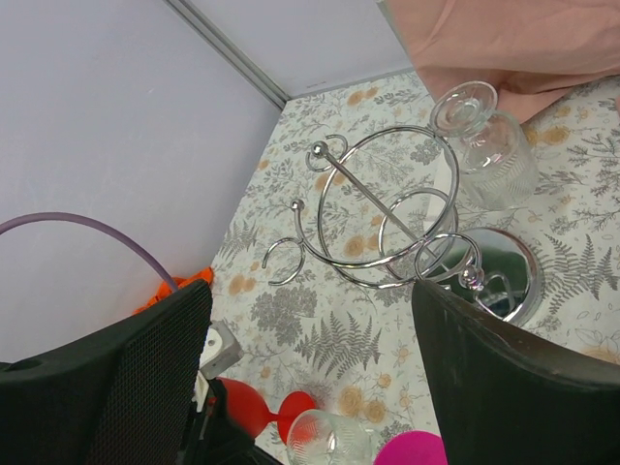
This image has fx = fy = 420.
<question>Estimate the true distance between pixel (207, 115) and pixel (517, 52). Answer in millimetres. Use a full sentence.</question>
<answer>Going straight from pixel (207, 115) to pixel (517, 52) covers 680 mm.</answer>
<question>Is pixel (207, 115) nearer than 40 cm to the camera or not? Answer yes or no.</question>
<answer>No</answer>
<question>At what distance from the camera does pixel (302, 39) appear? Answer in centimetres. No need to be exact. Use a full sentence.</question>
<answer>The camera sees pixel (302, 39) at a depth of 85 cm.</answer>
